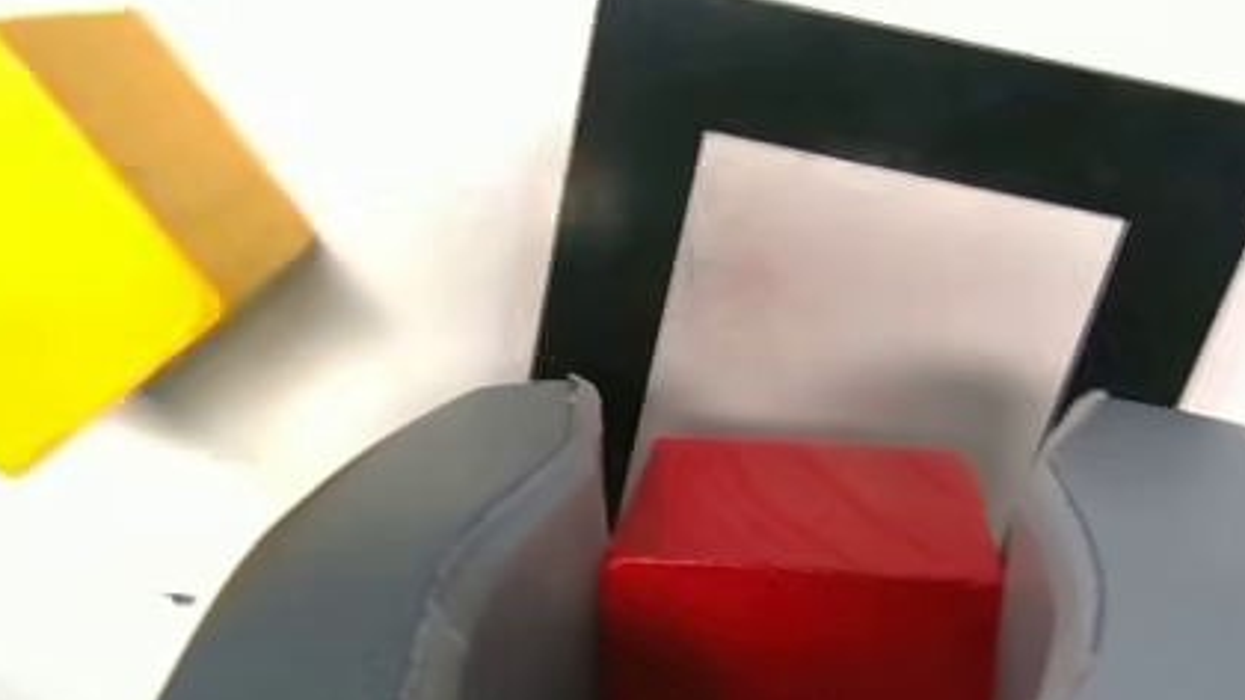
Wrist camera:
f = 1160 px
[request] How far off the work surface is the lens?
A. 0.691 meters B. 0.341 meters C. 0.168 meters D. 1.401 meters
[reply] C. 0.168 meters
